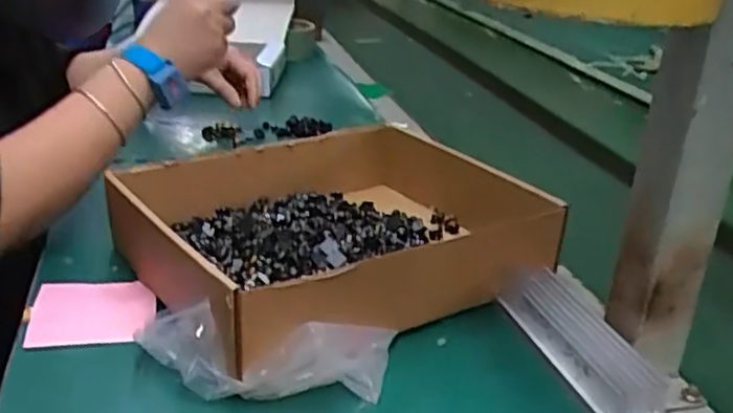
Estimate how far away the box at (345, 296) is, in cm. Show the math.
Edges: (142, 282), (568, 207)
Actual span ≈ 36.3 cm
Apparent span = √((568 − 142)² + (282 − 207)²) = 433 px
Focal length ≈ 740 px
Depth = focal length × actual span / apparent span = 740 × 36.3 / 433 = 62.0 cm
